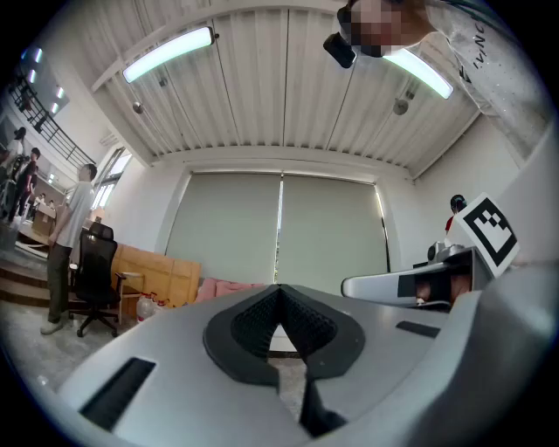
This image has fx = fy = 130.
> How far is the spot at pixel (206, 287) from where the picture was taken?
It's roughly 1.085 meters from the lens.
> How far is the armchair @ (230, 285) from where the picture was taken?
It's roughly 1.214 meters from the lens.
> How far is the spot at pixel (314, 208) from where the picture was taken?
It's roughly 1.905 meters from the lens.
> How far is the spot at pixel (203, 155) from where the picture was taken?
It's roughly 1.980 meters from the lens.
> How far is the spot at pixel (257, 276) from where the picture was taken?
It's roughly 1.581 meters from the lens.
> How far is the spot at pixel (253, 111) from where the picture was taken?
It's roughly 1.433 meters from the lens.
